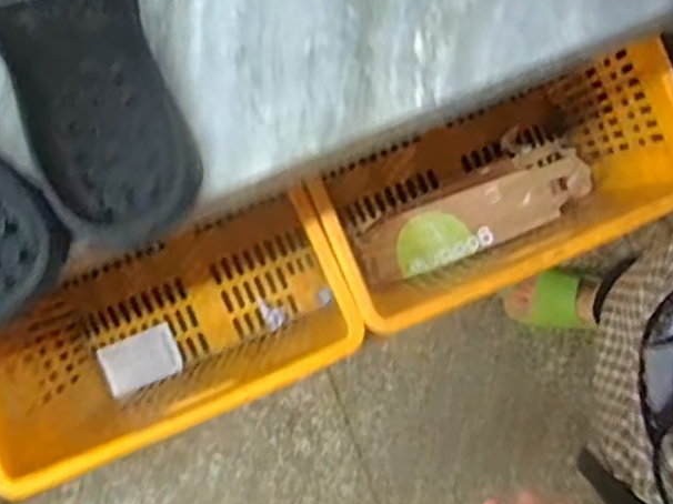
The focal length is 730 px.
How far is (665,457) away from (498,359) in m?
0.83

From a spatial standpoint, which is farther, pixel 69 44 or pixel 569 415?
pixel 569 415

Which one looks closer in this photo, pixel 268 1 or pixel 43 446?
pixel 268 1

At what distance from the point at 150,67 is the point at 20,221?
4.61 inches

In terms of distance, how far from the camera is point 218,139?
461mm

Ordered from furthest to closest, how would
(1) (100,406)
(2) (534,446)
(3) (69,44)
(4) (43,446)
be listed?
(2) (534,446)
(1) (100,406)
(4) (43,446)
(3) (69,44)

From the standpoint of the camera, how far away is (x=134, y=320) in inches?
50.43

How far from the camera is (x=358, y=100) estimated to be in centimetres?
45.9

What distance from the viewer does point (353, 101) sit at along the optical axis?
1.505 feet

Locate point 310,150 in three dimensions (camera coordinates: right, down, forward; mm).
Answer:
(-16, -64, 455)

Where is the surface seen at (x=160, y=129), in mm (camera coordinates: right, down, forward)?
(-103, -72, 432)

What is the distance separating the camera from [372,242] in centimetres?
120.6

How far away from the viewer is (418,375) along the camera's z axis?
1.36m

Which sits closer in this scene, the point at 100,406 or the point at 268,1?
the point at 268,1

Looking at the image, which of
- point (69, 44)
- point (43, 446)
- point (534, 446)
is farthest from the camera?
point (534, 446)

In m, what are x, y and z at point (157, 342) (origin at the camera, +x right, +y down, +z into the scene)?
(-0.307, 0.154, 1.285)

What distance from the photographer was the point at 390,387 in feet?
4.46

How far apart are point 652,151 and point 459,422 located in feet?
2.00

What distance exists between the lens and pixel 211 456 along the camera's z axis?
1363mm

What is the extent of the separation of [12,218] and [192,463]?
101.5 cm

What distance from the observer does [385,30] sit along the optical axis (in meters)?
0.46

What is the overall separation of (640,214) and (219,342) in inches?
29.01

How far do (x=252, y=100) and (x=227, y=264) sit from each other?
831 millimetres
